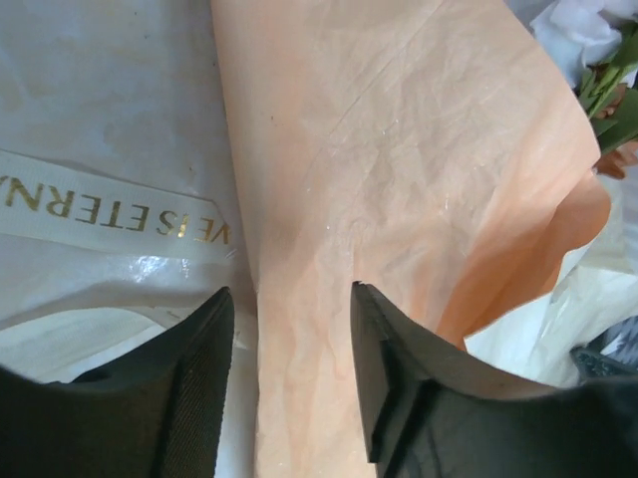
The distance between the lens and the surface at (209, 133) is 15.5 centimetres.
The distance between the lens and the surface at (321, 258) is 17.0 centimetres.
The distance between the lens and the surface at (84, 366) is 15.8 centimetres.
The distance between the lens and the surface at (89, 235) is 14.2 centimetres.
